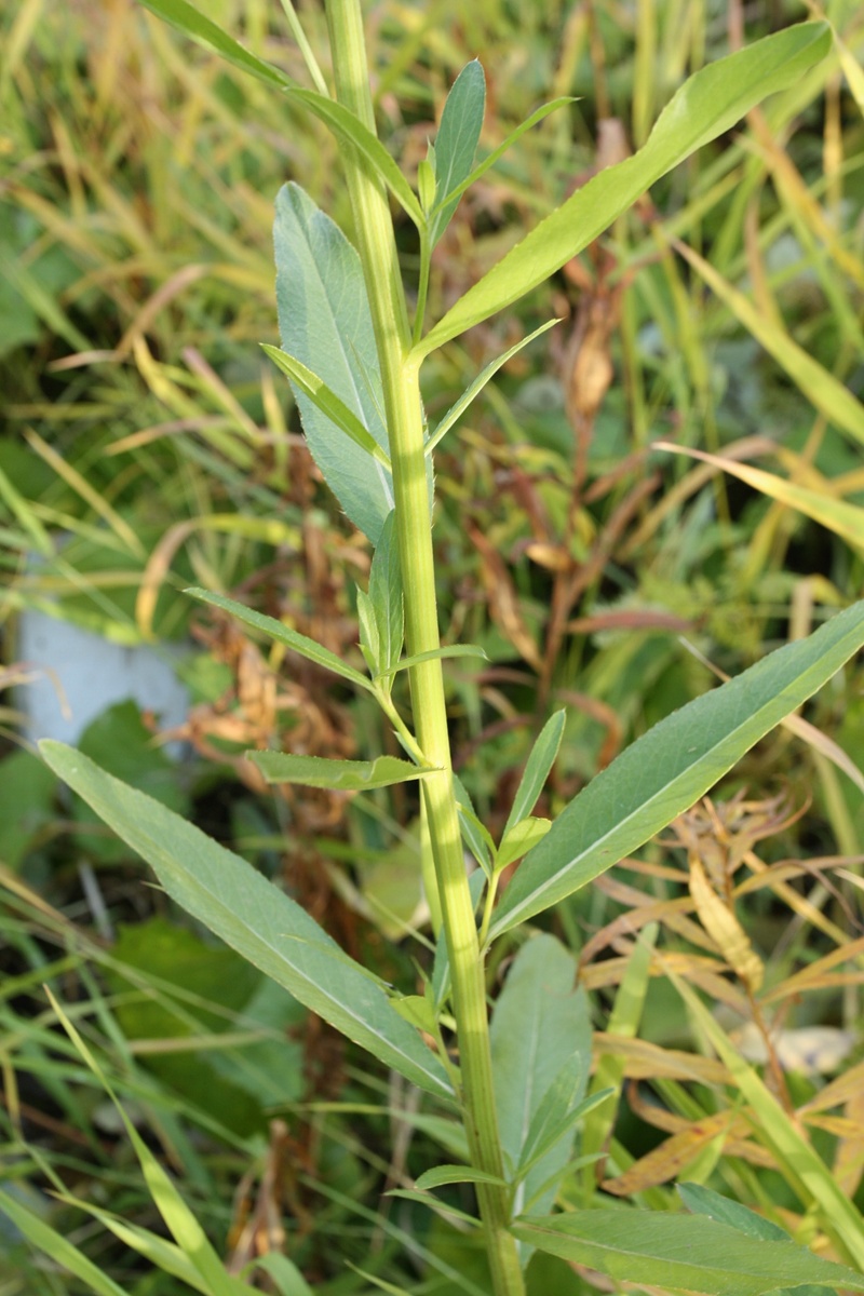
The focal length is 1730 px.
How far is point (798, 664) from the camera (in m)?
0.376
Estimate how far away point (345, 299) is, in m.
0.386
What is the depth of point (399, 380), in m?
0.334
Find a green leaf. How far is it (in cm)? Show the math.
Pixel: (642, 170)
Edge pixels: (416, 356), (820, 22)
Apparent size = √((820 - 416)² + (356 - 22)²) = 524 px
Actual size ≈ 9.5 cm
Depth = focal length × actual size / apparent size = 1730 × 9.5 / 524 = 31.4 cm
